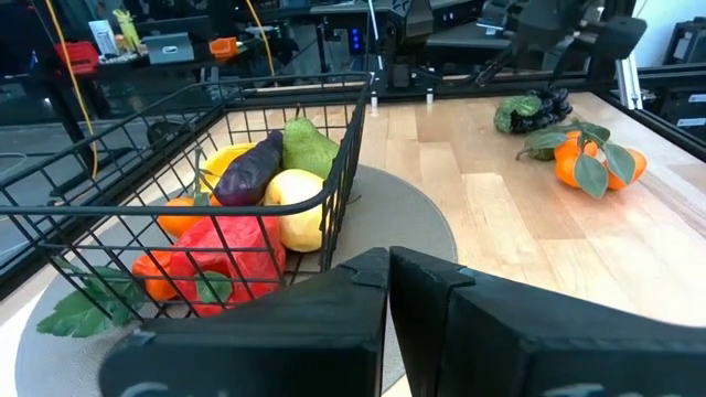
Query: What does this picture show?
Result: A dark gripper is in front of a black wire basket of fruit and vegetables on a wooden table, with more produce lying to the right and equipment in the background.
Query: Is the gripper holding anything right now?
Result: No, it doesn't appear to be holding anything.
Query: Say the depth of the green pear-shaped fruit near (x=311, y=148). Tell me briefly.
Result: Depth: 37 centimeters.
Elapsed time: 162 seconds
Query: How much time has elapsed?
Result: 162 seconds have elapsed.
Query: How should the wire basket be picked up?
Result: Grip it firmly by its rim and keep it level so nothing falls out.
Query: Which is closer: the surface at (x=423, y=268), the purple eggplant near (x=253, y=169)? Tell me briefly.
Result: The nearer one is the surface at (x=423, y=268).
